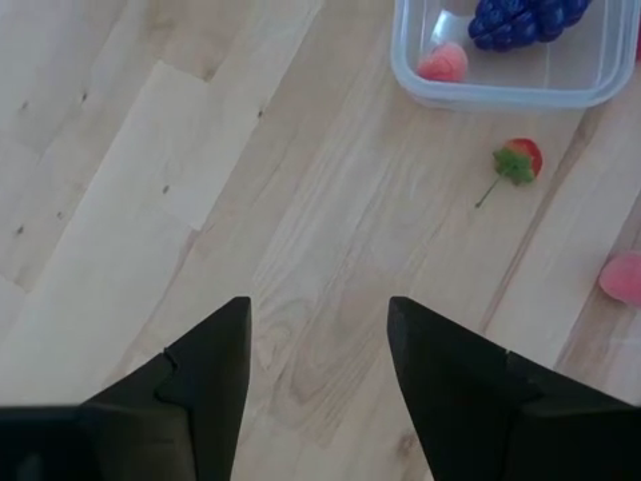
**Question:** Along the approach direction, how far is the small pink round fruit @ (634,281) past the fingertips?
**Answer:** about 117 mm

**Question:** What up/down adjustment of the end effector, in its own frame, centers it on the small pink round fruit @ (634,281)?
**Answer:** down 44 mm

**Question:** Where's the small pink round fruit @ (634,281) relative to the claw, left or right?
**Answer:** right

